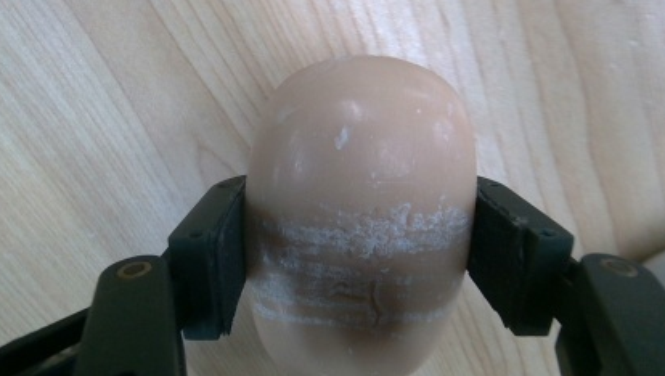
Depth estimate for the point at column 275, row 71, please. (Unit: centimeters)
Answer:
9.9
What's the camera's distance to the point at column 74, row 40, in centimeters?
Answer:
9.4
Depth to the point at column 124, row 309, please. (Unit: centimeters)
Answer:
5.6
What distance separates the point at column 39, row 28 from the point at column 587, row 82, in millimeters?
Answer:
154
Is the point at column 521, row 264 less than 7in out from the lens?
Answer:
Yes
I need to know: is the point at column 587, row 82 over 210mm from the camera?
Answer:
No
